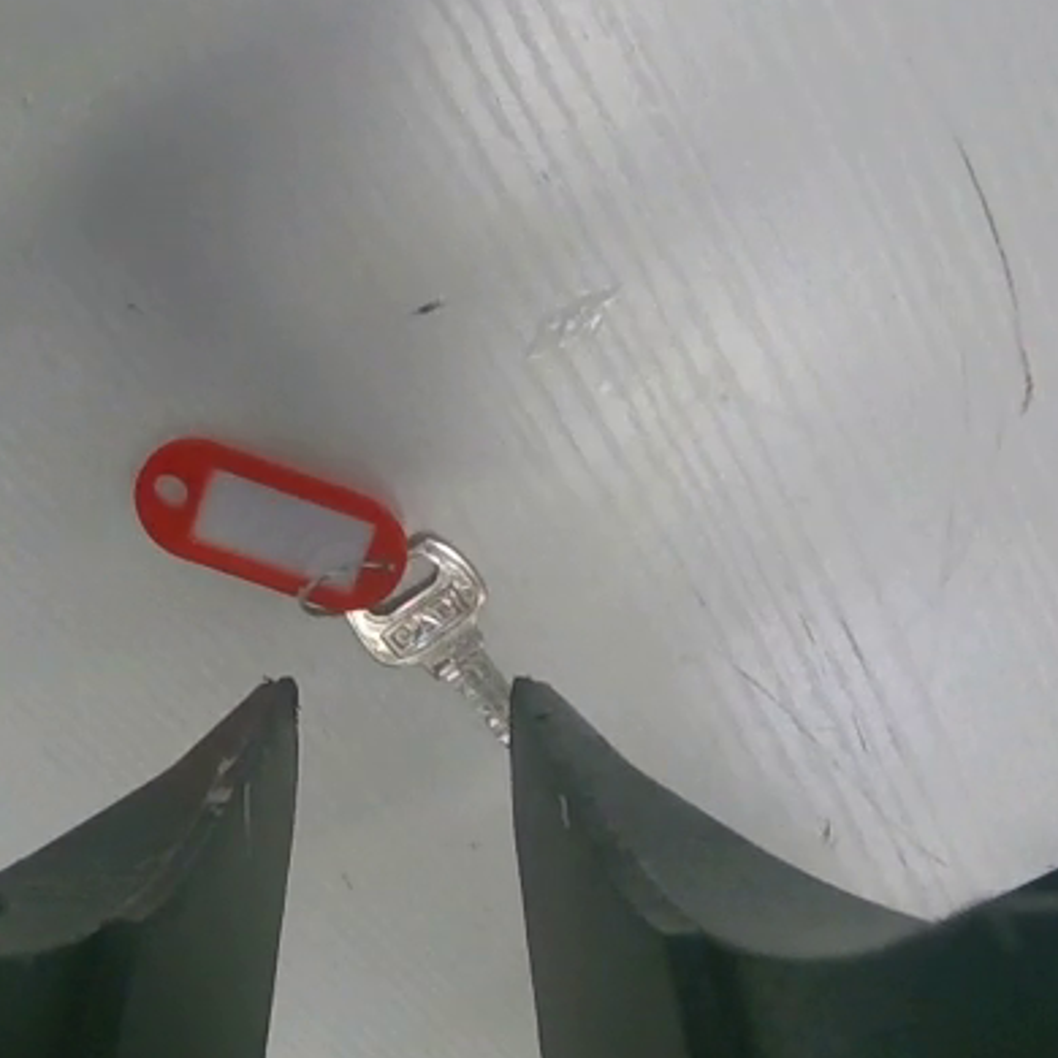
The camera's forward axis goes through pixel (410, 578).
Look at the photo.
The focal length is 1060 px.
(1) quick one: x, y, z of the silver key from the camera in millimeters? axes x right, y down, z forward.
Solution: (3, 10, 197)
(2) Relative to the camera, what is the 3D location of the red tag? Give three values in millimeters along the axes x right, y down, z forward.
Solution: (-28, -11, 184)
